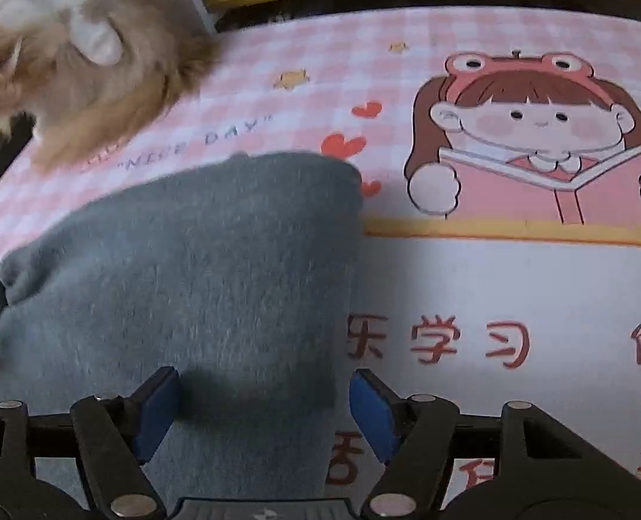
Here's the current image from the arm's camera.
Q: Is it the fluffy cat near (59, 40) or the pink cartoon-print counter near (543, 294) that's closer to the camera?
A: the pink cartoon-print counter
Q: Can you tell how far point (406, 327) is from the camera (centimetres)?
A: 21.8 centimetres
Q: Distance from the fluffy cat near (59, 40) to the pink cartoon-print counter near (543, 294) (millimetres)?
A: 477 millimetres
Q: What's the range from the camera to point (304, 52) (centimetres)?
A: 42.4 centimetres
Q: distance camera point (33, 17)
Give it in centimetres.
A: 32.7 centimetres
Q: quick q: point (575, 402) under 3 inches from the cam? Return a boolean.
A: false
